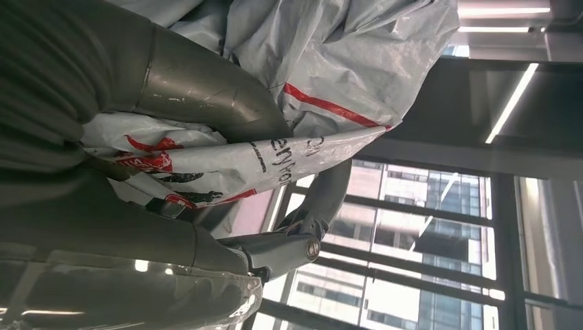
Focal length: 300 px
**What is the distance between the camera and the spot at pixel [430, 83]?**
around 374 mm

